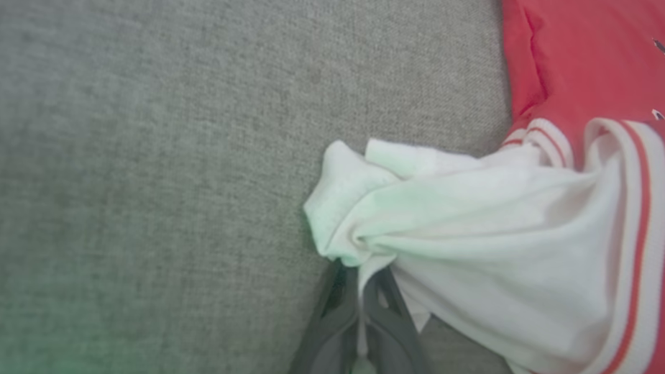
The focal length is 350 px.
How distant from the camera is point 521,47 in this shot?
0.119 m

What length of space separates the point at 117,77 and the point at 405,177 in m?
0.069

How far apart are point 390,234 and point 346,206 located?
0.012m

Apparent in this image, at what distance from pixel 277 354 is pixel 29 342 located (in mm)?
44

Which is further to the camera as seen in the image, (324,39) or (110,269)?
(324,39)

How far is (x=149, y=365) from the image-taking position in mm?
68

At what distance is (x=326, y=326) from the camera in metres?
0.069

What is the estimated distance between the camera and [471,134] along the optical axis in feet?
0.347

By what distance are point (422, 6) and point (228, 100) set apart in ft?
0.245

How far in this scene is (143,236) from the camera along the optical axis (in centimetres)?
7.4

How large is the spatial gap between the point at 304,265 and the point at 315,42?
61 millimetres

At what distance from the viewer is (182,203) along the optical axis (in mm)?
78

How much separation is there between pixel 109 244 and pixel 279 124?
4.4cm

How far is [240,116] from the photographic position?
0.287 feet

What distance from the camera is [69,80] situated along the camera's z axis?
0.080 m

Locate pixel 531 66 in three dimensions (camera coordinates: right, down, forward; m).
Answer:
(0.067, -0.041, 0.115)

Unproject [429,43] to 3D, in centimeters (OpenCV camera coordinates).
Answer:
(3.1, -4.6, 11.3)

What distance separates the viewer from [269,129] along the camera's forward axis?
8.8 centimetres

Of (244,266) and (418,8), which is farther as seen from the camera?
(418,8)

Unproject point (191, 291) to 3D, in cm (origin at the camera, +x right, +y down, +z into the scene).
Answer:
(-2.8, 2.1, 7.3)

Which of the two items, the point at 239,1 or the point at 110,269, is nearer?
the point at 110,269
